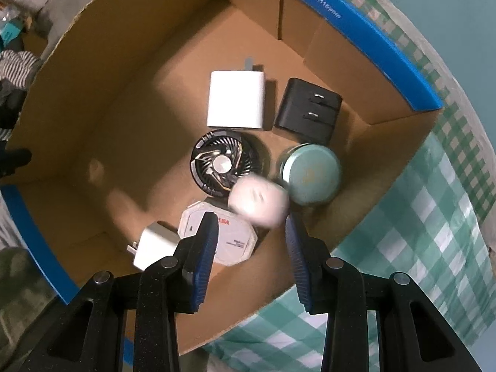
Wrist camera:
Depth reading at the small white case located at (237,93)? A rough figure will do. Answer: I'd say 7 inches.
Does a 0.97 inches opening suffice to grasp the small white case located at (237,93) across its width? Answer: No.
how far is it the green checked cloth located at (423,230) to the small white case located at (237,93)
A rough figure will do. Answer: ~10 inches
